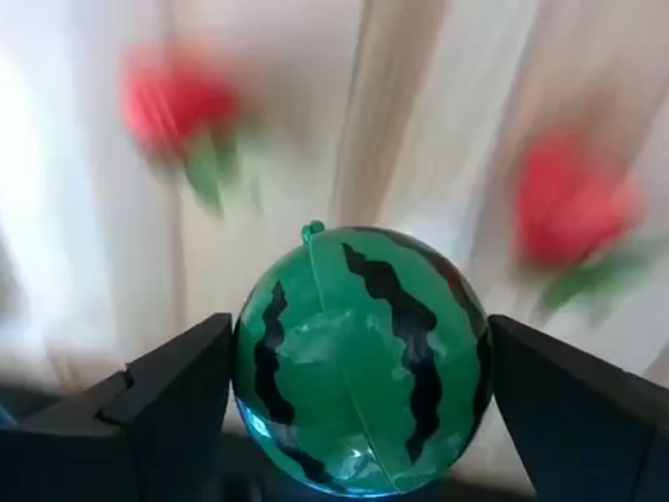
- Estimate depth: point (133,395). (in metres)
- 0.065 metres.
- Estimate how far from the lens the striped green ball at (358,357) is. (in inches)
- 3.2 inches.
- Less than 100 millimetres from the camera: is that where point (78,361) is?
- Nope.
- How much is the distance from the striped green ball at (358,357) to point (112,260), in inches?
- 5.4 inches.
